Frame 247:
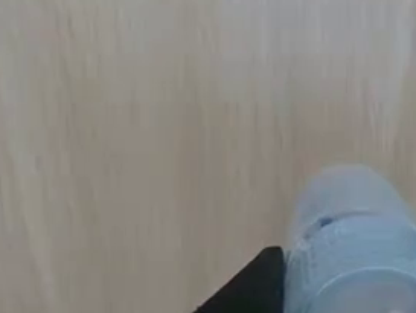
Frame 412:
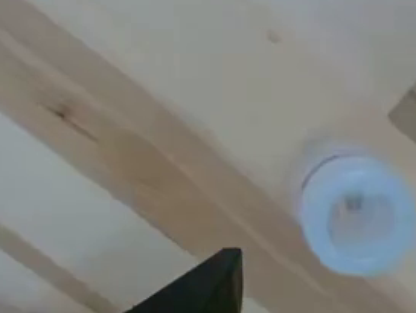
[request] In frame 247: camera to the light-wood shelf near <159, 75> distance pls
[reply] 142 millimetres.
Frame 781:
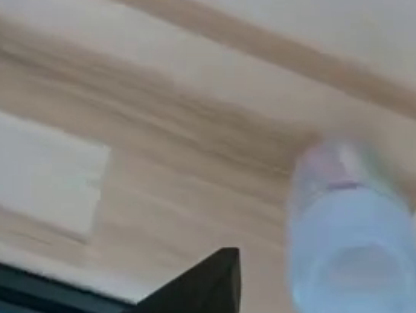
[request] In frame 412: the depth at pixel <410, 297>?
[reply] 201 millimetres.
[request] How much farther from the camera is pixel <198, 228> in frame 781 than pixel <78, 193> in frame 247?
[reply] 33 millimetres.
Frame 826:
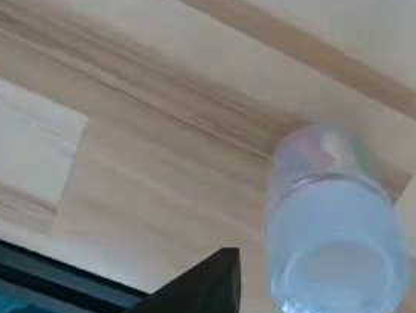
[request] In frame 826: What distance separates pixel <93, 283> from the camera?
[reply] 187 millimetres.
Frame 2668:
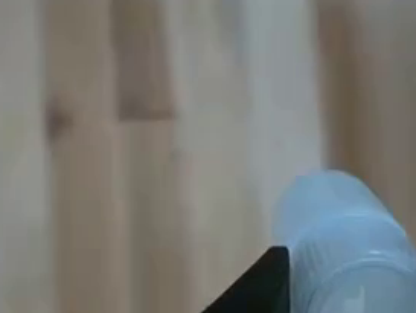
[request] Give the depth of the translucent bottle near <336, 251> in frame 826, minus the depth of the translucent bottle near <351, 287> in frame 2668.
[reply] 22 millimetres.
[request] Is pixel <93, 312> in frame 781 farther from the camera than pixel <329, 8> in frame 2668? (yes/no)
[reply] No.
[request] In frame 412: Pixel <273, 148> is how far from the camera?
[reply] 194 millimetres.
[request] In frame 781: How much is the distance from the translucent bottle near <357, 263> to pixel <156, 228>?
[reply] 87 millimetres.
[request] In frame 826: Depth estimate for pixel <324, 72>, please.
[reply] 152 millimetres.
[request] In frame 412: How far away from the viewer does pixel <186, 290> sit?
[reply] 83 millimetres.
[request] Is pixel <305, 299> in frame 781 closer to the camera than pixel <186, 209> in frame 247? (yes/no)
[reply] Yes.
